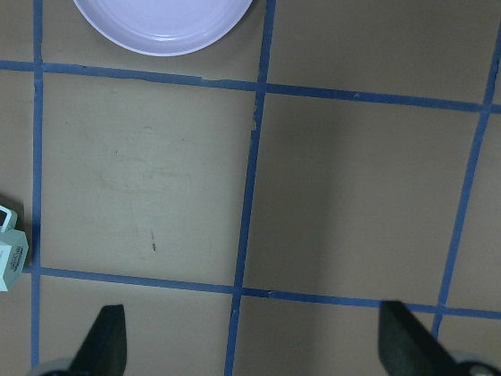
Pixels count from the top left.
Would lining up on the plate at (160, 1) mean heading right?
nope
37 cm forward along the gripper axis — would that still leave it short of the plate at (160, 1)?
nope
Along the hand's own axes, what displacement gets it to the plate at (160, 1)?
left by 7.3 cm, up by 19.2 cm and forward by 28.7 cm
